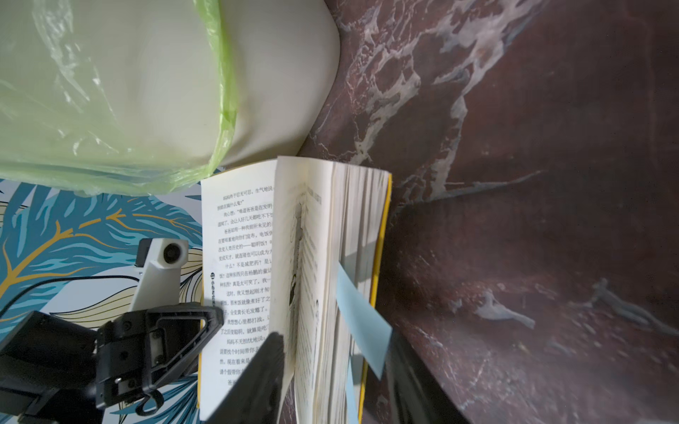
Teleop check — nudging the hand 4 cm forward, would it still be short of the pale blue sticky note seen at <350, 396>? no
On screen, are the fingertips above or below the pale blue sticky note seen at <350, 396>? above
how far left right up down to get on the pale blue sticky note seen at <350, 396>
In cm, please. right: 0.9 cm / down: 7.1 cm
